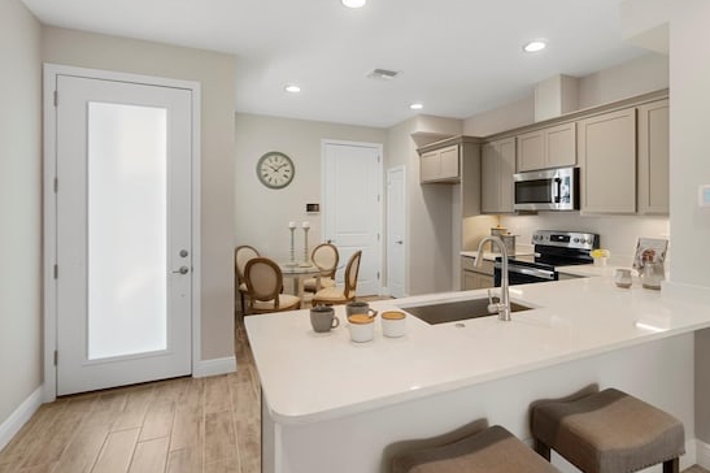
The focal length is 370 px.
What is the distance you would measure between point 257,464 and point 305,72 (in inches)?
125

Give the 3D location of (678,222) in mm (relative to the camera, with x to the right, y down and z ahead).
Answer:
(1815, -77, 2001)

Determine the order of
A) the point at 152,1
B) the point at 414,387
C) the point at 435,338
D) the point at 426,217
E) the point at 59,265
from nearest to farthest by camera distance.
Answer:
1. the point at 414,387
2. the point at 435,338
3. the point at 152,1
4. the point at 59,265
5. the point at 426,217

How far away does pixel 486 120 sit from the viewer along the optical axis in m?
4.87

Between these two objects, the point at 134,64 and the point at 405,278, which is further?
the point at 405,278

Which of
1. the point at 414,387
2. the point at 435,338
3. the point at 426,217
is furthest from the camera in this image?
the point at 426,217

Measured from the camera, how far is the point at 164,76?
298 centimetres

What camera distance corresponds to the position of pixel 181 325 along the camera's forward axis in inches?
123

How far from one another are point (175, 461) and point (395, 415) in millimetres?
1542

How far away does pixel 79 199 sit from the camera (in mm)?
2838

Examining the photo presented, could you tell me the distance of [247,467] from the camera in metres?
2.10

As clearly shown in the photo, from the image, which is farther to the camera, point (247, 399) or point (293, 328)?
point (247, 399)

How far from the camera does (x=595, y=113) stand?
310cm

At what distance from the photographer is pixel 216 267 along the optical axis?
3.20m

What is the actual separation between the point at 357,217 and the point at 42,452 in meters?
4.28

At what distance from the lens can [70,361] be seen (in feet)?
9.48

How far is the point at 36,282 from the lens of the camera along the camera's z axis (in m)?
2.72

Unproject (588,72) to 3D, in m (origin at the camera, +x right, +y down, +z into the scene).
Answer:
(2.23, -1.56, 3.38)

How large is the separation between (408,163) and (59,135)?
12.8ft

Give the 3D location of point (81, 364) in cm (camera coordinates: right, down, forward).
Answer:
(-202, 94, 291)

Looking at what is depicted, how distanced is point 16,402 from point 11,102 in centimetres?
185

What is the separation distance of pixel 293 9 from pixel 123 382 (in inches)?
119

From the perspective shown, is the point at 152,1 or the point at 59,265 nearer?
the point at 152,1
